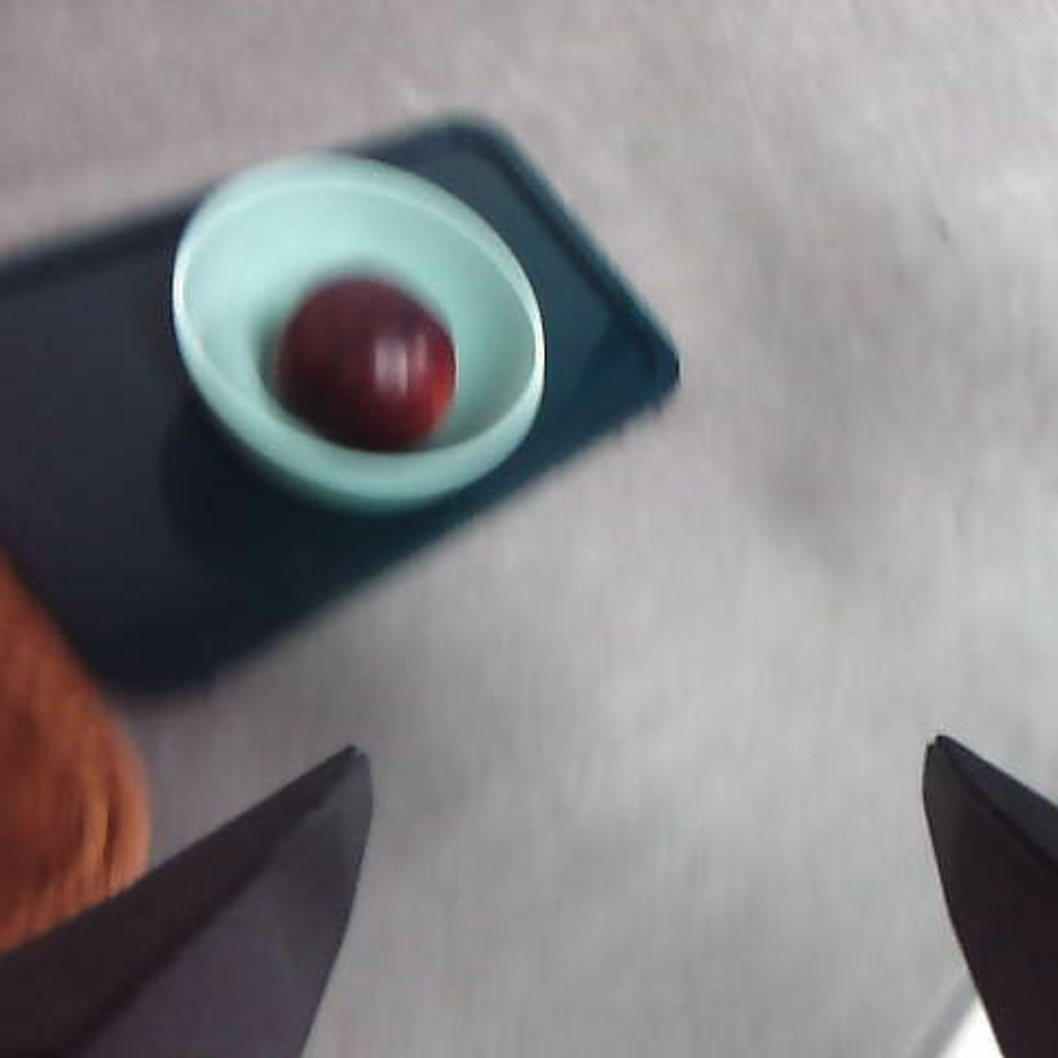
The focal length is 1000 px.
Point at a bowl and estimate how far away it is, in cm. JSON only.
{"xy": [490, 298], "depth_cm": 38.5}
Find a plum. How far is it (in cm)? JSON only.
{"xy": [366, 364], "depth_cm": 33.4}
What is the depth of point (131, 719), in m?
0.309
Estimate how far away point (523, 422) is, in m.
0.355
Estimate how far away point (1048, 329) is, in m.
0.593
